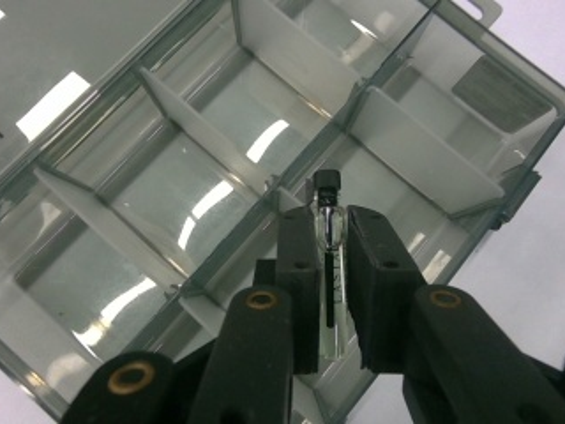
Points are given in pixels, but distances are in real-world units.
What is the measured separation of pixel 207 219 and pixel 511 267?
135mm

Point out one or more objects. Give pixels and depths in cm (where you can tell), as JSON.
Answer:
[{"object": "vial", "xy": [329, 257]}, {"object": "lid", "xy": [30, 71], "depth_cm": 16.6}]

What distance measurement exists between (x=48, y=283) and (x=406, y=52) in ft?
0.58

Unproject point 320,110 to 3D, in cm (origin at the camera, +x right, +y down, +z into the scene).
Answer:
(1.7, -4.6, 17.3)

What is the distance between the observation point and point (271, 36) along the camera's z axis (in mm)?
152

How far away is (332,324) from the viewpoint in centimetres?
8.9

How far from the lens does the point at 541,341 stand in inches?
6.28

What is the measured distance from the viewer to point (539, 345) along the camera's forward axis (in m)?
0.16

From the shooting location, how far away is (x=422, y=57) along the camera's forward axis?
0.17 metres

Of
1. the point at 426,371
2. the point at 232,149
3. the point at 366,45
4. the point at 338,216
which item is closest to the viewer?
the point at 426,371

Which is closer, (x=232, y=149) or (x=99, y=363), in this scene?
(x=232, y=149)

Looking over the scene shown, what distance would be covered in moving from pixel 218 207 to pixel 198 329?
0.05m

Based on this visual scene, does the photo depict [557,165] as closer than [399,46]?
No

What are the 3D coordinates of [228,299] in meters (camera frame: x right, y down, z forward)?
(-0.022, 0.036, 0.161)

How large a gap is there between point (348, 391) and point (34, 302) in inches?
5.08

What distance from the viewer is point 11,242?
0.532 feet

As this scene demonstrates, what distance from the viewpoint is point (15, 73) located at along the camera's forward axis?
165 mm

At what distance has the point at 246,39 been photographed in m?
0.17
